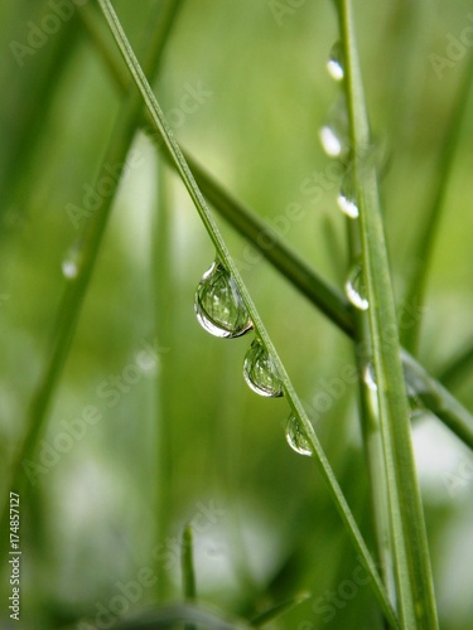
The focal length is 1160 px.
Q1. Estimate the real-world distance between the blurred grass blade at (275,250) and the grass blade at (188,563). Measure in centimetres. Round it.
A1. ~2 cm

